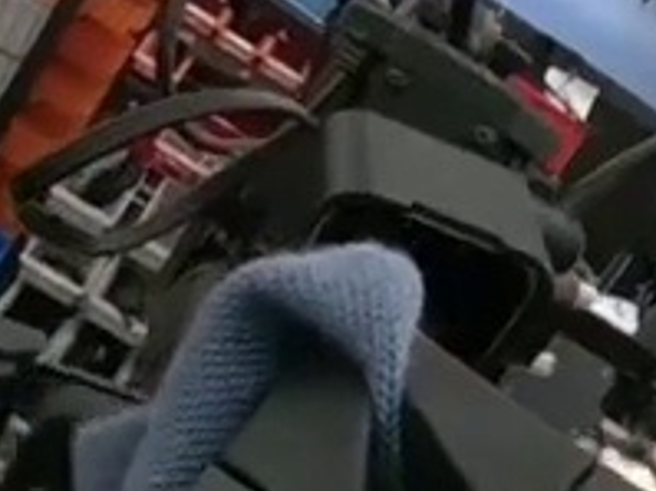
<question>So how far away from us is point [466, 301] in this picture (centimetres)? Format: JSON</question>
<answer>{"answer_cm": 20.6}</answer>
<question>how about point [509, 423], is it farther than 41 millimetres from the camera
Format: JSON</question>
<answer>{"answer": true}</answer>
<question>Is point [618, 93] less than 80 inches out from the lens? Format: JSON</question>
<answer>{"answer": false}</answer>
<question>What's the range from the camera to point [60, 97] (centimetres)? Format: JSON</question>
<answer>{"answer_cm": 253.1}</answer>
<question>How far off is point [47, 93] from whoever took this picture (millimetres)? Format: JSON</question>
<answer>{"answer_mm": 2536}</answer>
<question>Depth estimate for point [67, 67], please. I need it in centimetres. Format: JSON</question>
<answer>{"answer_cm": 252.4}</answer>
